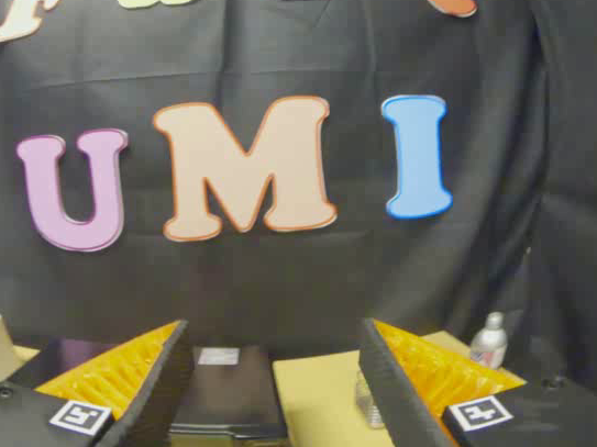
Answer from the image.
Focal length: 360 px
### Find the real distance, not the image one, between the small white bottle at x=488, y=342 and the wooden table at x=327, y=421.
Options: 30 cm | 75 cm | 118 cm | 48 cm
30 cm

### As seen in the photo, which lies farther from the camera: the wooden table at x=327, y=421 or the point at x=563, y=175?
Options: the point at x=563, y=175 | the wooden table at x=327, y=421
the point at x=563, y=175

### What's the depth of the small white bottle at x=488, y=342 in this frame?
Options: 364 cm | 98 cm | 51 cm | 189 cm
51 cm

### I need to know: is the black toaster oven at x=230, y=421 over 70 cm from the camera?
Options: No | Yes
No

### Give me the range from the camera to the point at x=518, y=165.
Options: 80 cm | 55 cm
80 cm

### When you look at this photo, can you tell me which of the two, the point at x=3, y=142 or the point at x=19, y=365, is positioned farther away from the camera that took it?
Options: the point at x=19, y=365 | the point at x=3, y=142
the point at x=3, y=142

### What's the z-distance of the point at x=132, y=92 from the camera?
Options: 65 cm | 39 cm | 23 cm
65 cm

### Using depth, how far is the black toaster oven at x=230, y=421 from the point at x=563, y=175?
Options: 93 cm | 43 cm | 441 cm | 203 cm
93 cm

